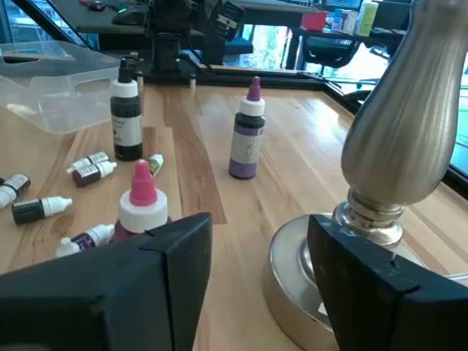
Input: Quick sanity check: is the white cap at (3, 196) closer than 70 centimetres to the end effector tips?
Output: Yes
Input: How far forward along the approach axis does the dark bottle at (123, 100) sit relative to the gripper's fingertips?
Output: 272 millimetres
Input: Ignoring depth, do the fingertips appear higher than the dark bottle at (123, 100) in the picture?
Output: No
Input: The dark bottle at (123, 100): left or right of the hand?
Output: Left
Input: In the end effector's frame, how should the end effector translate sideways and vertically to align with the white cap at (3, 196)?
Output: 227 millimetres to the left, 71 millimetres down
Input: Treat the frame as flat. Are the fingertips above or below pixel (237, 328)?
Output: Above
